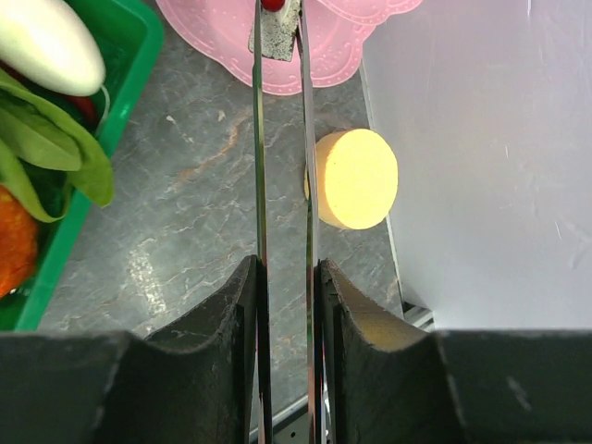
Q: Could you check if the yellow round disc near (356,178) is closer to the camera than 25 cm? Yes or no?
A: no
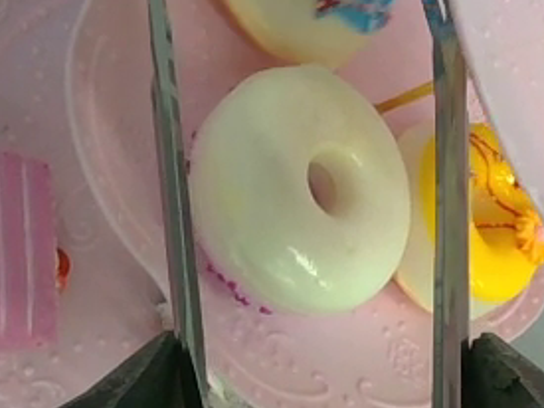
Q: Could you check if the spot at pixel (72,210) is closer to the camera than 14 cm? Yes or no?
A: no
